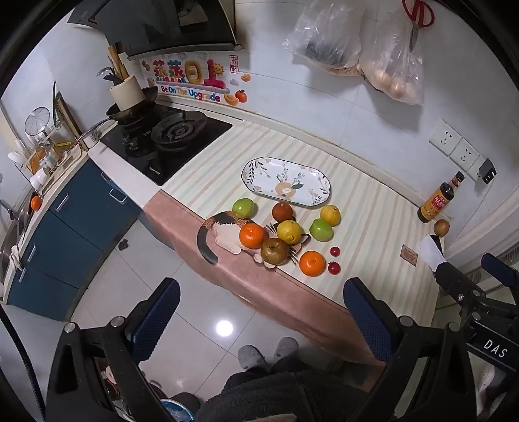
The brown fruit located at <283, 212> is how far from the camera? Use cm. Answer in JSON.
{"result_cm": 51.2}

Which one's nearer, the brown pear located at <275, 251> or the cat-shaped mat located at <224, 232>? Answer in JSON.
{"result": "brown pear"}

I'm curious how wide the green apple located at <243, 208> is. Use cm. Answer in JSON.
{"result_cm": 6.3}

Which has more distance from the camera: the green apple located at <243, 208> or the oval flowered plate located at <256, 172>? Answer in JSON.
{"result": "oval flowered plate"}

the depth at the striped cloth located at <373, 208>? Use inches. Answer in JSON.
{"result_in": 22.9}

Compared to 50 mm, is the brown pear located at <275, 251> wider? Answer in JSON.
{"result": true}

